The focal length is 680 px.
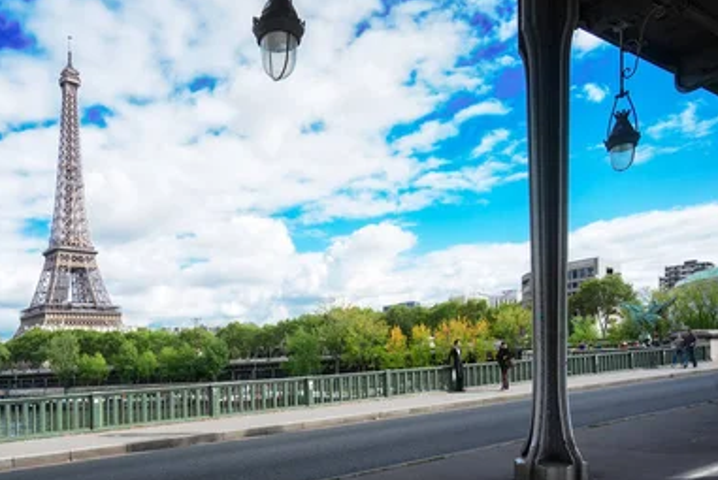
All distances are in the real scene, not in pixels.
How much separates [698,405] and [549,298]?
11.0 meters

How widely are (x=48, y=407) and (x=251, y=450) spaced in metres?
5.03

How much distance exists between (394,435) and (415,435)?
411 millimetres

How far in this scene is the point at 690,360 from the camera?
37.3 m

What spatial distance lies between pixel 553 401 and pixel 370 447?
493cm

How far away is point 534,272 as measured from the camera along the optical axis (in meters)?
7.93

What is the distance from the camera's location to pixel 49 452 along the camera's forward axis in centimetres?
1130

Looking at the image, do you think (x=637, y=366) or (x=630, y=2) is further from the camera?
(x=637, y=366)

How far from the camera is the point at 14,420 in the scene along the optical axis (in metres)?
13.1

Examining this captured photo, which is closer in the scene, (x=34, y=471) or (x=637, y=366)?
(x=34, y=471)

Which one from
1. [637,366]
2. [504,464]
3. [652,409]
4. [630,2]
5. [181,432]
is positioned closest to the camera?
[504,464]

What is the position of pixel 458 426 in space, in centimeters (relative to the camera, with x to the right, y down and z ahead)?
(208, 395, 1467)

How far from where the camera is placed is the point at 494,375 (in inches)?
1047

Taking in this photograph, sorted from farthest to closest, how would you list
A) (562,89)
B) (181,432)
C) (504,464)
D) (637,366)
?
1. (637,366)
2. (181,432)
3. (504,464)
4. (562,89)

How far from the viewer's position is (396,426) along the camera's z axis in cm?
1520

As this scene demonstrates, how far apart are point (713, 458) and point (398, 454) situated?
14.2 feet

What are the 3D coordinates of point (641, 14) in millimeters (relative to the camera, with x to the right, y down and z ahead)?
(4558, -3678, 11283)

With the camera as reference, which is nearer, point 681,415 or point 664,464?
point 664,464

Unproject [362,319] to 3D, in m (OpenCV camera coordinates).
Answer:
(0.27, 9.10, 78.37)

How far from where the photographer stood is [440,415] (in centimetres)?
1768

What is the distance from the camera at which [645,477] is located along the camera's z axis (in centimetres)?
826

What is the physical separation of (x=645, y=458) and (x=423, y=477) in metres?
3.22

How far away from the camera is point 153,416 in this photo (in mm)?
15628
